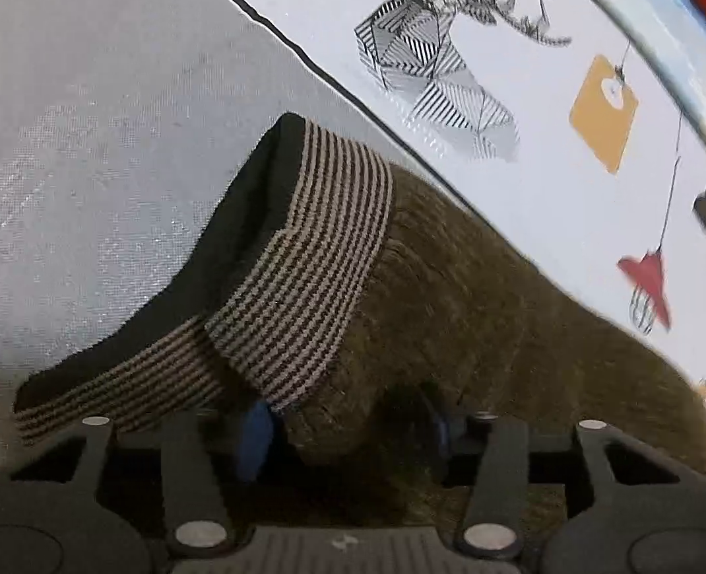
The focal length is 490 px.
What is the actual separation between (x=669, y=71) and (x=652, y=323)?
1.020ft

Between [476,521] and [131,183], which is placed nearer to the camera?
[476,521]

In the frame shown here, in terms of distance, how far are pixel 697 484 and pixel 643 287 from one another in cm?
31.5

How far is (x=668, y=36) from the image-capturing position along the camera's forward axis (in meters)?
0.451

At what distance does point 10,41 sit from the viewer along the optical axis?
18.5 cm

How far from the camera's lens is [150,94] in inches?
8.39

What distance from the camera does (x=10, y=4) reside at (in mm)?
186

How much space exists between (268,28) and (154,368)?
0.663 feet

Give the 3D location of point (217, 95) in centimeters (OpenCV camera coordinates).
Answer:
(-6.8, -9.6, 22.7)

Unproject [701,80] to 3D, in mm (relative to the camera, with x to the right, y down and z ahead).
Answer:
(440, -256, 462)

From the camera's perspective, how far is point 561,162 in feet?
1.042

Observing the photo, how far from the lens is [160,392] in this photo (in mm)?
137

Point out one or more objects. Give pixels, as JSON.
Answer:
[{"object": "pants", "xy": [493, 306]}, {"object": "striped ribbed waistband", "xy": [316, 259]}]

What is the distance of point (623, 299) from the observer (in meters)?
0.317

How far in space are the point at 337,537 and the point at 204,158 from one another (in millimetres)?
196

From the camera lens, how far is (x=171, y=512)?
64 mm

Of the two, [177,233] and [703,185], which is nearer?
[177,233]

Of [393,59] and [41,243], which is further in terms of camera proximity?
[393,59]
